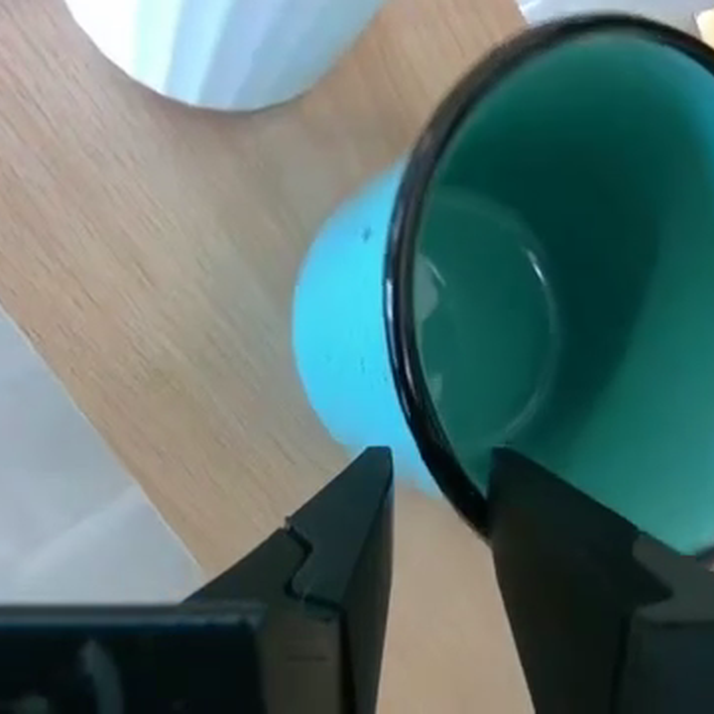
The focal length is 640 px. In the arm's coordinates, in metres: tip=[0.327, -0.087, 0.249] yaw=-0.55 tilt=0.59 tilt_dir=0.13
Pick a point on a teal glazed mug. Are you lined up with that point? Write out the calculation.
Teal glazed mug: pixel (566, 304)
Going straight down, the gripper lands at: (443, 475)
Offset right in the image ≈ 0.086 m
Offset up in the image ≈ 0.039 m
Image right, in the arm's axes = (cos(yaw), sin(yaw)) = (cos(-0.55), sin(-0.55)) = (0.853, -0.523)
Image up, in the arm's axes = (-sin(yaw), cos(yaw)) = (0.523, 0.853)
Move = offset right × image right + offset up × image up = 0.086 × (0.853, -0.523) + 0.039 × (0.523, 0.853) = (0.094, -0.012) m
Target = tip + move = (0.327, -0.087) + (0.094, -0.012) = (0.421, -0.099) m
Length of the move = √(0.094² + (-0.012)²) = 0.095 m
Lined up (within 0.02 m)? 0.095 ≥ 0.02, so no
